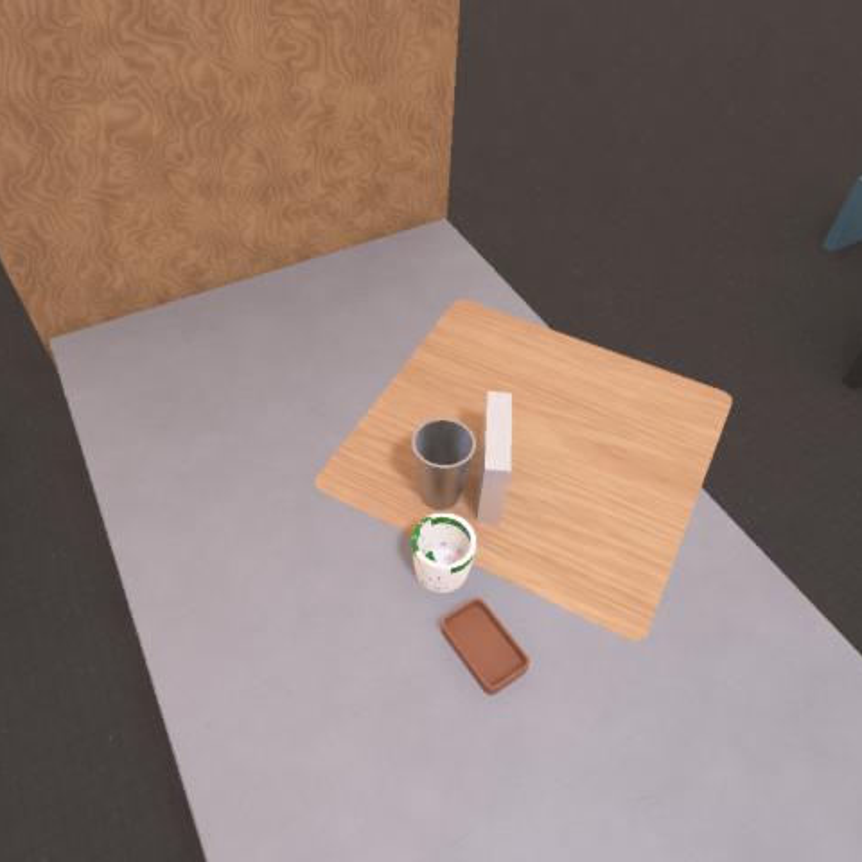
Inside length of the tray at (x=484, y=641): 8.2 centimetres
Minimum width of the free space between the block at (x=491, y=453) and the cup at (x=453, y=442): 1.0 centimetres
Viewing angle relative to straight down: 40°
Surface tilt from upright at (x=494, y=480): 1°
